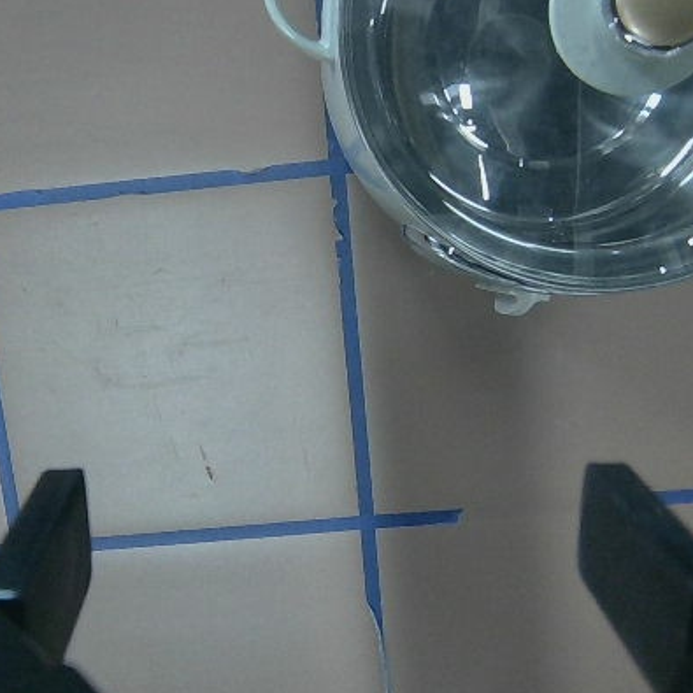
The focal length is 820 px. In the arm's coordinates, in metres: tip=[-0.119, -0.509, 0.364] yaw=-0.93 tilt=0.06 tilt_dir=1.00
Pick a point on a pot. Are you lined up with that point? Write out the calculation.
Pot: pixel (569, 58)
Where the gripper would land: (318, 263)
Error right in the picture ~ 0.100 m
Error up in the picture ~ 0.102 m
Picture right, in the arm's axes = (cos(yaw), sin(yaw)) = (cos(-0.93), sin(-0.93)) = (0.598, -0.802)
Picture up, in the arm's axes = (-sin(yaw), cos(yaw)) = (0.802, 0.598)
Move = error right * picture right + error up * picture up = 0.100 * (0.598, -0.802) + 0.102 * (0.802, 0.598) = (0.142, -0.019) m
New position = tip + move = (-0.119, -0.509) + (0.142, -0.019) = (0.023, -0.528) m
Length of the move = sqrt(0.142**2 + (-0.019)**2) = 0.143 m
Lined up (within 0.02 m)? 0.143 >= 0.02, so no
